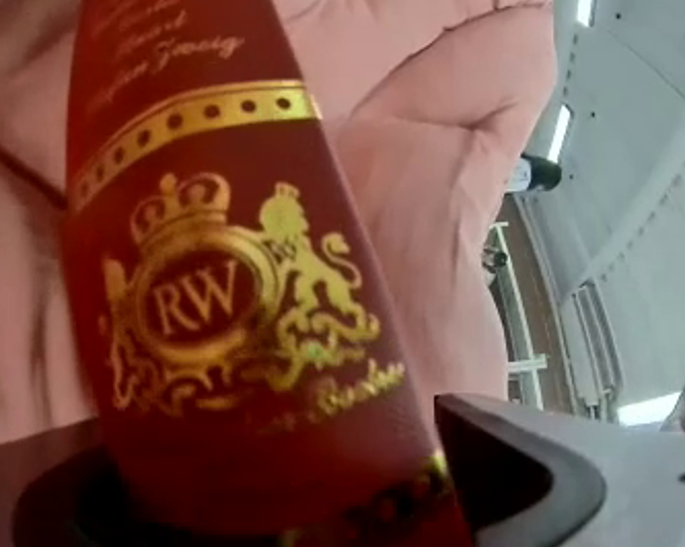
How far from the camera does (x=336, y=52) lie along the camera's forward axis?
0.256m

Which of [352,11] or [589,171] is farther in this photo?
[589,171]

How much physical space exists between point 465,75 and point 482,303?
285mm

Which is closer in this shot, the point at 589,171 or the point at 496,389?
the point at 496,389

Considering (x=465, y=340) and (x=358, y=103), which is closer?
(x=465, y=340)

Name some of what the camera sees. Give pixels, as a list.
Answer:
- book (208, 245)

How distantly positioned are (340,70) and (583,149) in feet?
13.659

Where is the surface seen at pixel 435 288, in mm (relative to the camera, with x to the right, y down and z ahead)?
(71, 12, 235)

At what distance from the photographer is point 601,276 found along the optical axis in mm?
3167

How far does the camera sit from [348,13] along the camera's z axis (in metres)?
0.238

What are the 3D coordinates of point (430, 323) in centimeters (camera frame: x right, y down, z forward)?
(6.5, 3.7, 22.5)

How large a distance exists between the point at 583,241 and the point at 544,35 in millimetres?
4073

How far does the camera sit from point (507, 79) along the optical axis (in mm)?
346

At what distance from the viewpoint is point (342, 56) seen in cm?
26.2

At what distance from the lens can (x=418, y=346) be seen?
21.9cm

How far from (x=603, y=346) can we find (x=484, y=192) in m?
3.999

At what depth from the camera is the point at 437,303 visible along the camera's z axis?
0.231 m

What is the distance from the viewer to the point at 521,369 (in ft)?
10.563
